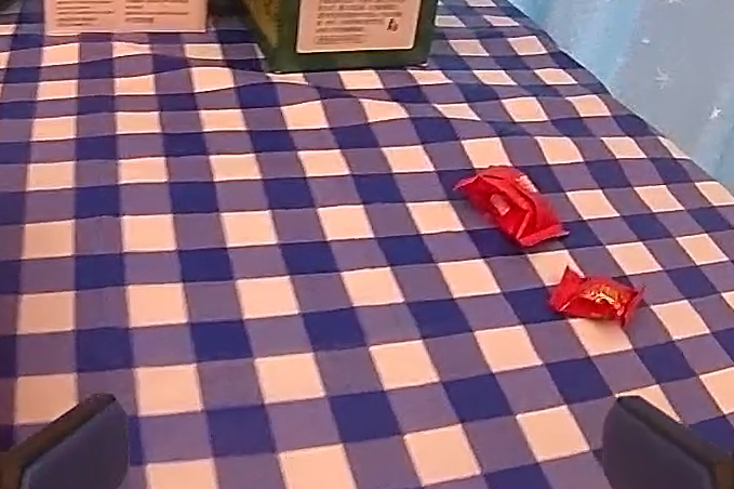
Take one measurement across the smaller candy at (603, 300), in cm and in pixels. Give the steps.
True size ~ 4.6 cm
Edge pixels: (554, 287), (634, 309)
Size in pixels = sqrt((634 - 554)**2 + (309 - 287)**2) = 83 px
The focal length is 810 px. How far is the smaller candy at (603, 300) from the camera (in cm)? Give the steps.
Distance from the camera = focal length * true size / size in pixels = 810 * 4.6 / 83 = 44.9 cm
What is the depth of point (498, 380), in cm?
38.4
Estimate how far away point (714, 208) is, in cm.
53.7
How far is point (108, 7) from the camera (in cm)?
60.8
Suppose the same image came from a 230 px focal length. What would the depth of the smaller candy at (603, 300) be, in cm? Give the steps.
Distance from the camera = focal length * true size / size in pixels = 230 * 4.6 / 83 = 12.7 cm
